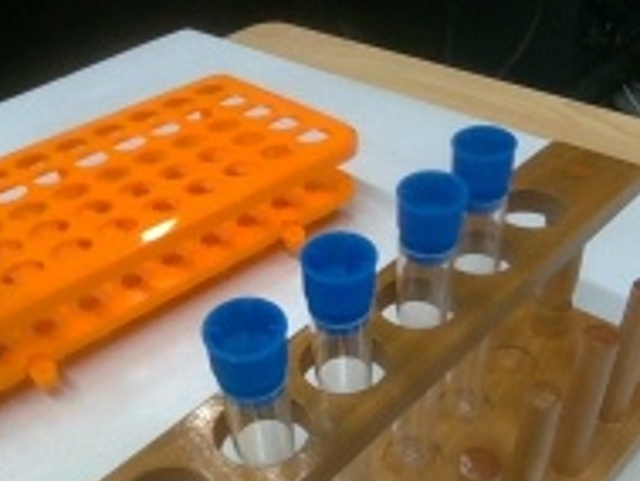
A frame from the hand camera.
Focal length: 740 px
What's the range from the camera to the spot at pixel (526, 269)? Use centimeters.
Estimated at 21 centimeters.
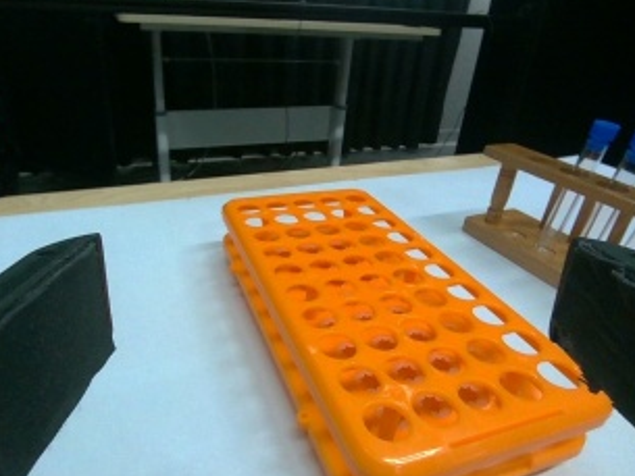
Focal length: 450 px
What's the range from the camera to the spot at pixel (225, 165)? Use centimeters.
Estimated at 227 centimeters.
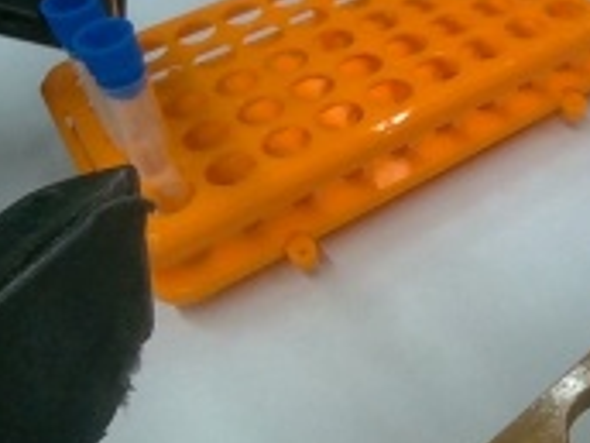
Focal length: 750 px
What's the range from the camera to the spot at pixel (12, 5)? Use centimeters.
Estimated at 25 centimeters.
